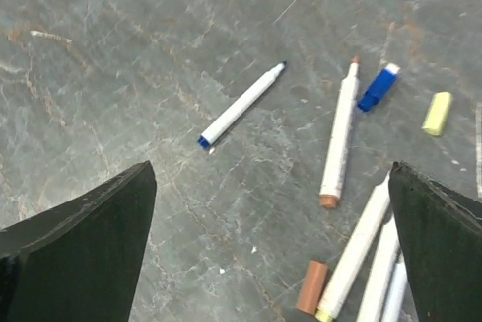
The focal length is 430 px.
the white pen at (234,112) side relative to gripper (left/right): left
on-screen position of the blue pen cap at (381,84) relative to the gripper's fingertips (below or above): above
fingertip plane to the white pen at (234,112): 4 inches
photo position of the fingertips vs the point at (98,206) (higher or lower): higher
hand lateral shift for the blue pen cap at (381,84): right 3 inches
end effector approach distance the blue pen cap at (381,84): 5 inches
